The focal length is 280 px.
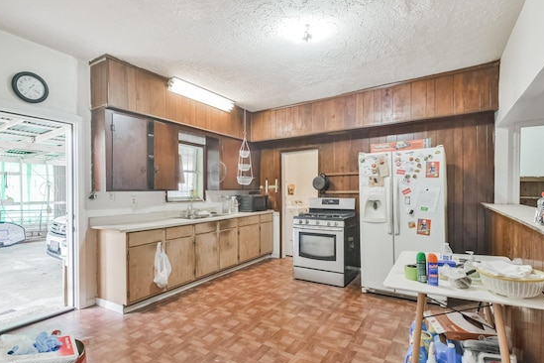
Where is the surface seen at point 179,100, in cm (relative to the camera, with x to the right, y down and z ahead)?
(-120, -104, 367)

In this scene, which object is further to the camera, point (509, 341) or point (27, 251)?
point (27, 251)

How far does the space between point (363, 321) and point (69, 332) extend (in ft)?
8.80

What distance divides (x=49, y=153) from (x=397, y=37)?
765cm

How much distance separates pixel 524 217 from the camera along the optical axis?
183 centimetres

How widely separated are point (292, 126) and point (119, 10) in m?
2.76

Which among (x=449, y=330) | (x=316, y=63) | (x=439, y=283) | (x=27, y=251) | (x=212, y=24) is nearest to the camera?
(x=439, y=283)

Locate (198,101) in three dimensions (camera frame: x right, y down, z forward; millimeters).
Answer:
(-1030, -1115, 3964)

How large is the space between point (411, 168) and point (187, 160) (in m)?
3.09

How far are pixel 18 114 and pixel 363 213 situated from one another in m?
3.69

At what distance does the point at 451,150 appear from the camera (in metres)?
3.52

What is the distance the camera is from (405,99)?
11.5 feet

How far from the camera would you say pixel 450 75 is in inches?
129

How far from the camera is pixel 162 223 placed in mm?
3278

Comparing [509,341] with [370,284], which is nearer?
[509,341]

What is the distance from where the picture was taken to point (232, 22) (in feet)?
7.53

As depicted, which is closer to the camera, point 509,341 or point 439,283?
point 439,283

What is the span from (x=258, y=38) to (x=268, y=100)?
176cm

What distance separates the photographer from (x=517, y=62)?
2.23 m

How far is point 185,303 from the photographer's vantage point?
3.00 m

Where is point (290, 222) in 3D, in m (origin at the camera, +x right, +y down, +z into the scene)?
(0.34, 0.75, 5.03)

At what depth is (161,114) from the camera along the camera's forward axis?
11.3 ft

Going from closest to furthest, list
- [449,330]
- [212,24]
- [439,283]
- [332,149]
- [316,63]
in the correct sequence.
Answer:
[439,283]
[449,330]
[212,24]
[316,63]
[332,149]
